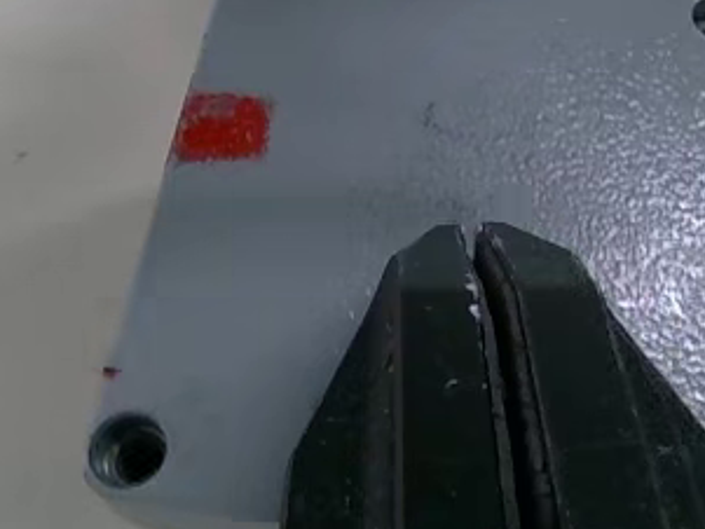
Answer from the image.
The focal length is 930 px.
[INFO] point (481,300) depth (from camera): 8.5 centimetres
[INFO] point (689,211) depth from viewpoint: 10.3 centimetres
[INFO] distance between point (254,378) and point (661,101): 5.8 centimetres
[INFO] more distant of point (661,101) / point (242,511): Point (661,101)
